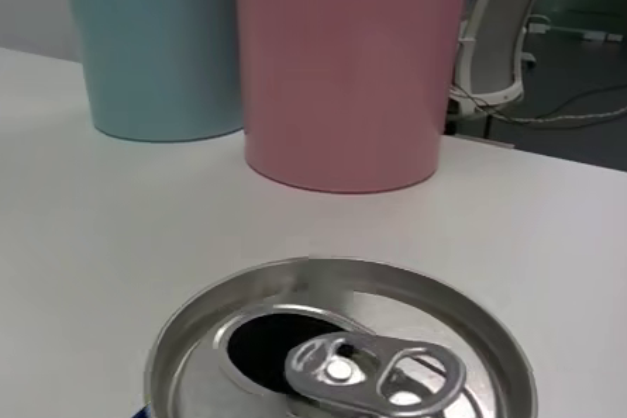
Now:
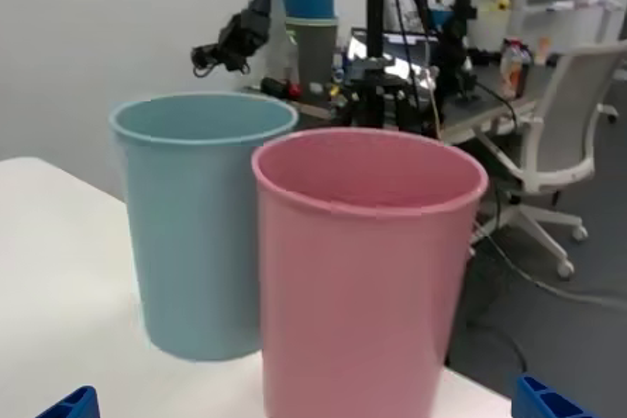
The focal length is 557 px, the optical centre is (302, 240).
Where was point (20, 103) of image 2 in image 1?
out of view
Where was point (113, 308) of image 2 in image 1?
[55, 117]
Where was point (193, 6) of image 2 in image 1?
out of view
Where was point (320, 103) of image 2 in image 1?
hidden
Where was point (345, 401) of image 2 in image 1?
[355, 93]
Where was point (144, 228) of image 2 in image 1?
out of view
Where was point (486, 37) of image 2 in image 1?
out of view
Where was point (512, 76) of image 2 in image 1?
out of view
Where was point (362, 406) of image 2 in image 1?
[375, 98]
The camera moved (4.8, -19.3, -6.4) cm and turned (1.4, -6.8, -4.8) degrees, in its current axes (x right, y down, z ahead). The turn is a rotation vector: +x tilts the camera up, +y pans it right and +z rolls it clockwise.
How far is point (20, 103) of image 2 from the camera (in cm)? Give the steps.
In image 1: out of view, so can't triangulate
Depth by eye ≈ 147.2 cm
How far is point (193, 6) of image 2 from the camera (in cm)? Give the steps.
In image 1: out of view, so can't triangulate
Depth by eye ≈ 178.9 cm
